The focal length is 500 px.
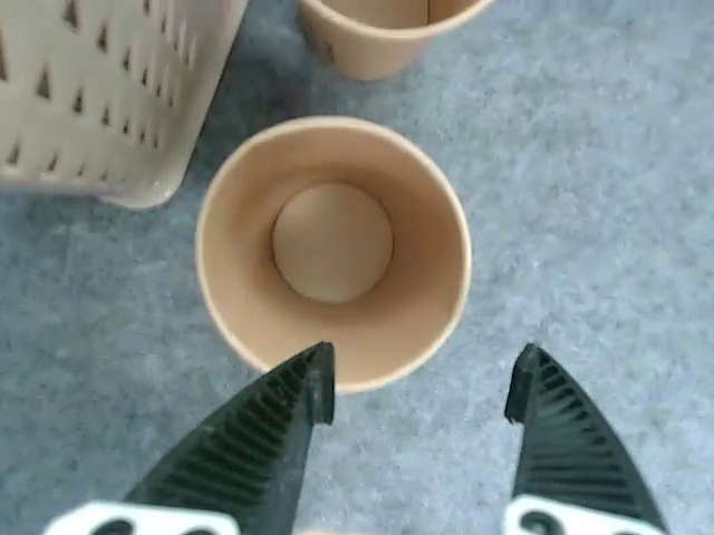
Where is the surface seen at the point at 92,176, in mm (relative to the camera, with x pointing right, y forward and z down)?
(-79, 144, -26)

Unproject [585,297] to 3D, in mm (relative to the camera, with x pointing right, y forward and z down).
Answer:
(102, 238, 14)

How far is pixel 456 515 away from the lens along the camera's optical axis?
0.785ft

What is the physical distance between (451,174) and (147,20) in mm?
134

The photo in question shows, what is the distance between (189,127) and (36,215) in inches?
2.86

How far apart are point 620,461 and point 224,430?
2.75 inches

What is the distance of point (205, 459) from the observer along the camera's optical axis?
0.087 metres

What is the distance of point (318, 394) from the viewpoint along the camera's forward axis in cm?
11.5

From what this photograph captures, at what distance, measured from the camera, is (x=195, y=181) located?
213 millimetres

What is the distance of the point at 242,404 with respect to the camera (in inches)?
3.92

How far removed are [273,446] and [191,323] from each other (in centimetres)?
13.9

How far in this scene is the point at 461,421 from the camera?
0.773ft

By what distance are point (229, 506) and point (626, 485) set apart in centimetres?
6.3

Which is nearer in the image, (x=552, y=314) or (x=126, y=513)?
(x=126, y=513)

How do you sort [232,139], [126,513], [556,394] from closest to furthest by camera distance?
[126,513]
[556,394]
[232,139]

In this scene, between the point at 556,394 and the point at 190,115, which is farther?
the point at 190,115

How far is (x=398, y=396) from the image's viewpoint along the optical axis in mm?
231

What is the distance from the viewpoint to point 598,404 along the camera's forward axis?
24.4cm

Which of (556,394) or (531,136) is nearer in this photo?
(556,394)

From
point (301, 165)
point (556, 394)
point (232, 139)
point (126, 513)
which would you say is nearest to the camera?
point (126, 513)

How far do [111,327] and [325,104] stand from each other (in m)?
0.131

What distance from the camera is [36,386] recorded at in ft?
0.695

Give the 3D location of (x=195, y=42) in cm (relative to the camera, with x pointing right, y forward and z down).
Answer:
(-6.1, 17.7, -7.9)
